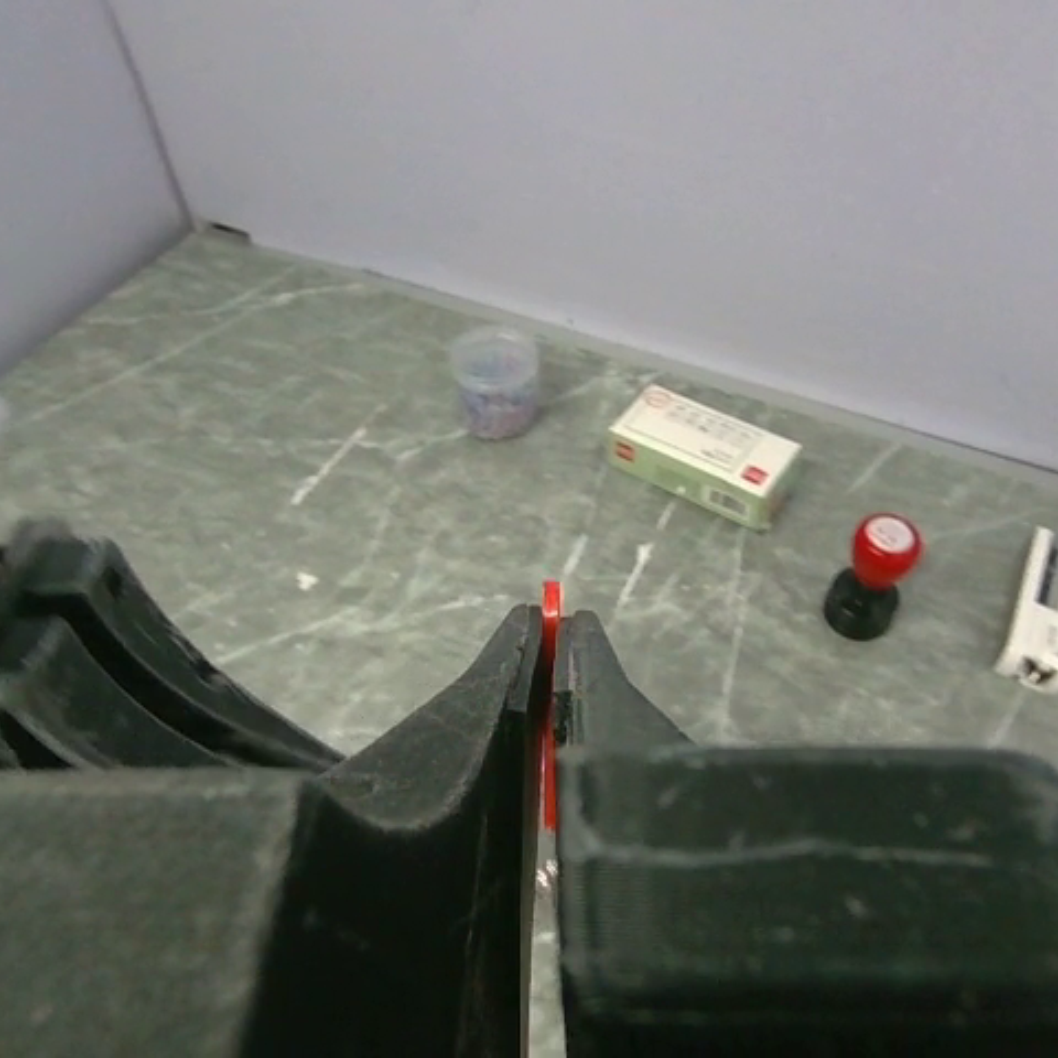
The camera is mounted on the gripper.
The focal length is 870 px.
Would a person carrying the white box near (706,455) over to the small jar have to move it toward the right or the left side of the photo?
Left
Is the small jar less than 1 inch wide from edge to edge? (yes/no)
No
In terms of width, is the white box near (706,455) smaller than 3.3 inches? (yes/no)
Yes
